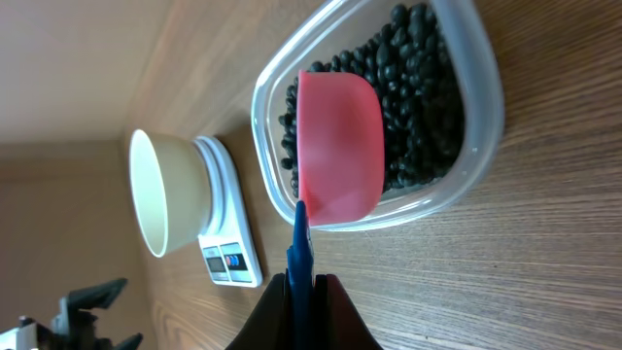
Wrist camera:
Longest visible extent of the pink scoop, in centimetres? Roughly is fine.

7 cm

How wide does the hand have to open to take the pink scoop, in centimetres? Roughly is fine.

4 cm

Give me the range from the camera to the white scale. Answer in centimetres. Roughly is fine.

43 cm

